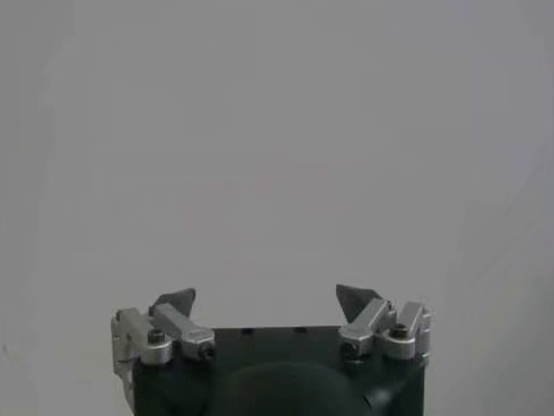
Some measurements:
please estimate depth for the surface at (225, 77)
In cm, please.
~34.8 cm.
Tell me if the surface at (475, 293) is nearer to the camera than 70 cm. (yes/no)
Yes.
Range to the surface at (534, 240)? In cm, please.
~39.3 cm.
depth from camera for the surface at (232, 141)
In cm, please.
~35.1 cm.
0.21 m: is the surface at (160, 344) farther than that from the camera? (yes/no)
No.
